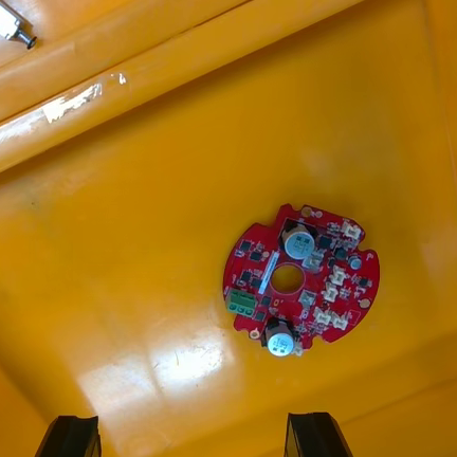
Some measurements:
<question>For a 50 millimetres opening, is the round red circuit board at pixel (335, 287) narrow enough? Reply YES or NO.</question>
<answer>NO</answer>
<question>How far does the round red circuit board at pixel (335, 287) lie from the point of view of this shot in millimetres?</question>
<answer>Approx. 241 millimetres</answer>
